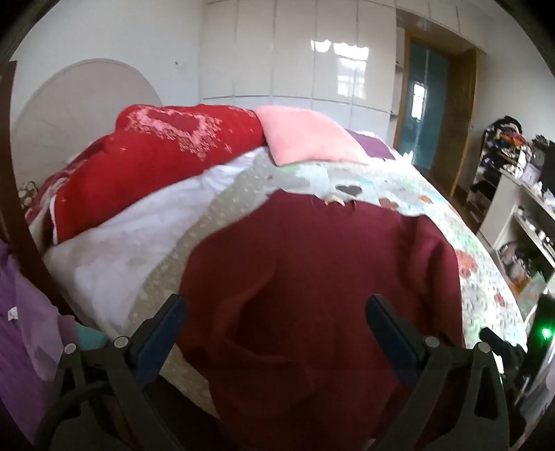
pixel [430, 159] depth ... 2581 millimeters
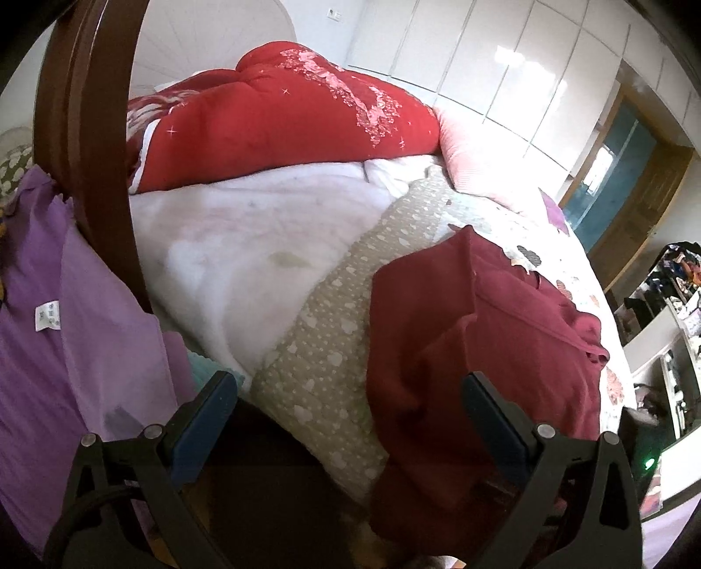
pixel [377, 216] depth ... 406 millimeters
